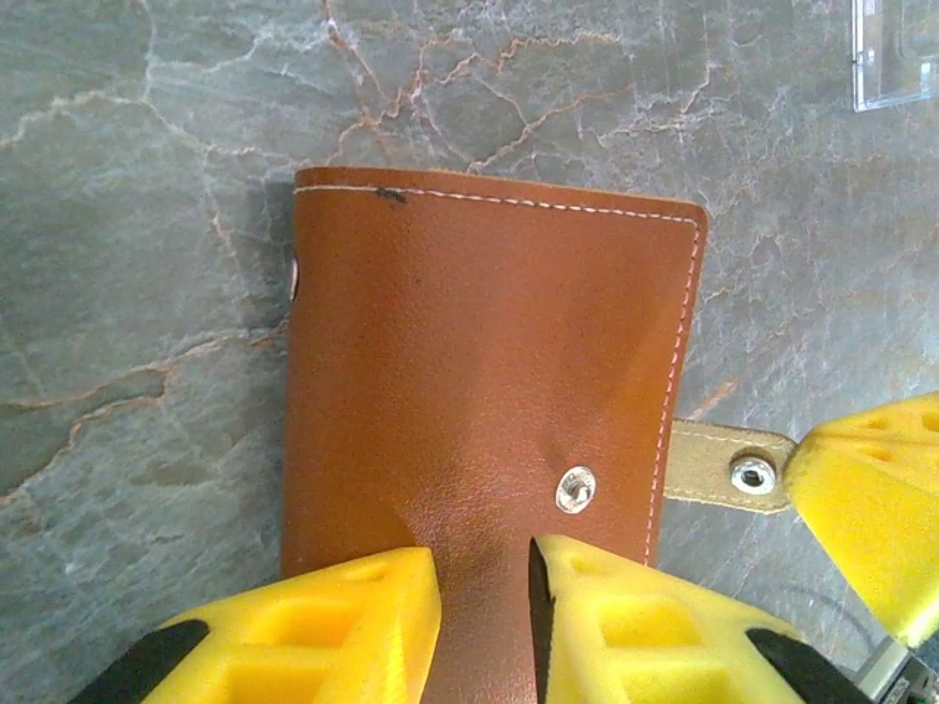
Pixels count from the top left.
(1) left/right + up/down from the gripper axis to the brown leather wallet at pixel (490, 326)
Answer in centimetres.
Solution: right by 0.3 and up by 3.7
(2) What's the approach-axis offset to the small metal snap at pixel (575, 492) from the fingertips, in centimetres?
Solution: 1.4
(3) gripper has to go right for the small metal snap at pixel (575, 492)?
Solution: Yes
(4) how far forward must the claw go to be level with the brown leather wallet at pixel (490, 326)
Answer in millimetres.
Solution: 12
